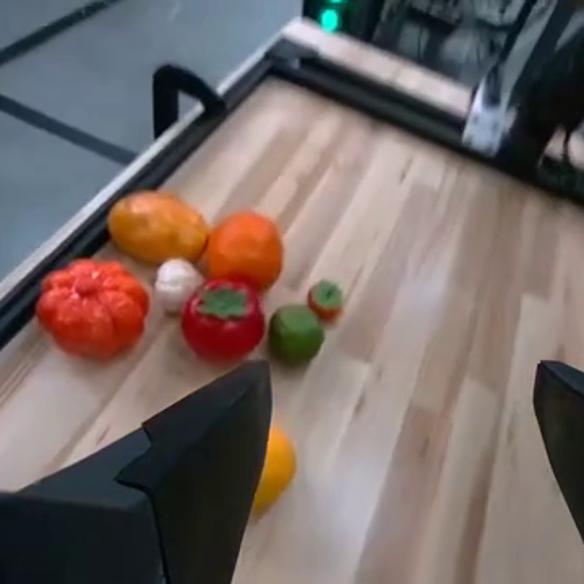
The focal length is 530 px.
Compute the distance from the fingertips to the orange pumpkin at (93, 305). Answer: Approximately 353mm
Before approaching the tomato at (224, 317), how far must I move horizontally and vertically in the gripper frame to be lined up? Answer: 117mm to the left and 98mm down
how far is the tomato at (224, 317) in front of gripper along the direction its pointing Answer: Approximately 281mm
